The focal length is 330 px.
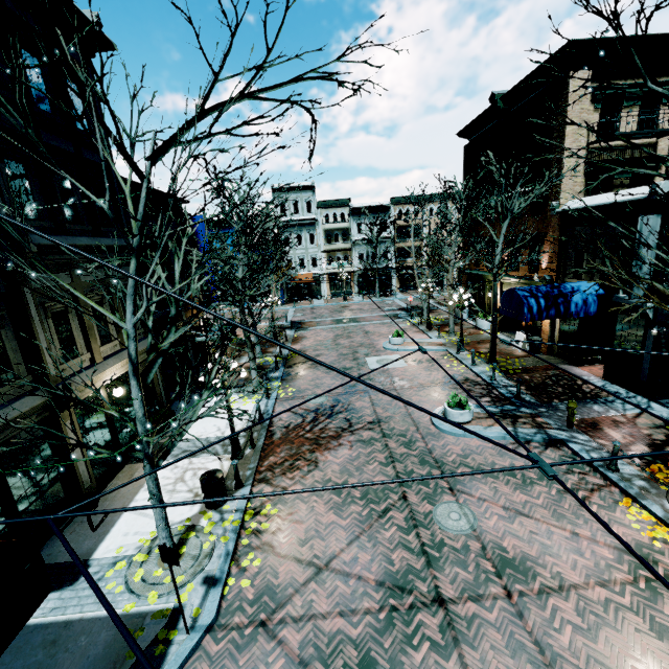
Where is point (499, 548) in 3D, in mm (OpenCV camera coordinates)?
(3641, 4728, 7398)

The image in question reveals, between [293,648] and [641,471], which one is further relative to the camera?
[641,471]

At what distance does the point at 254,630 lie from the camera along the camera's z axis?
619 cm

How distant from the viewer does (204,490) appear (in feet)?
29.0

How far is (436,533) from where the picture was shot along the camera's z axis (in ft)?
25.9

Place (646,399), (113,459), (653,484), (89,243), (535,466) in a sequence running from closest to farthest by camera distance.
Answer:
(535,466) < (653,484) < (89,243) < (113,459) < (646,399)

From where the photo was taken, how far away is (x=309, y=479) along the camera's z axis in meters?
10.1

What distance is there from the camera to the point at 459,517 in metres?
8.27

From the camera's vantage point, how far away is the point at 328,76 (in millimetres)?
5352

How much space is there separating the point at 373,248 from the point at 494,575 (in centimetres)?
3705

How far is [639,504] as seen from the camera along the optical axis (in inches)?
321

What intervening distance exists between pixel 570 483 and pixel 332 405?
865 cm

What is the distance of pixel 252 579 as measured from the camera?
717 centimetres

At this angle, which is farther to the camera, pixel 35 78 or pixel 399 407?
pixel 399 407

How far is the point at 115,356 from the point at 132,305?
19.7 feet

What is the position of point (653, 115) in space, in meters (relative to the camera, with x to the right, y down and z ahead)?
(14.63, -10.04, 15.33)

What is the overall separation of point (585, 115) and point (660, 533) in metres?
16.5

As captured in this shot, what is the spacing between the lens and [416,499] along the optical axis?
899cm

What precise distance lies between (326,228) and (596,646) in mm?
41745

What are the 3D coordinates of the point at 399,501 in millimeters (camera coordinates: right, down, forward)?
(1753, 4474, 8977)

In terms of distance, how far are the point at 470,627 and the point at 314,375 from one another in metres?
13.2

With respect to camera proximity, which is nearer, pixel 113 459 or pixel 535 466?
pixel 535 466

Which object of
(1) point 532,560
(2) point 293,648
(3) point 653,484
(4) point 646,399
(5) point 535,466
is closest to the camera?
(5) point 535,466
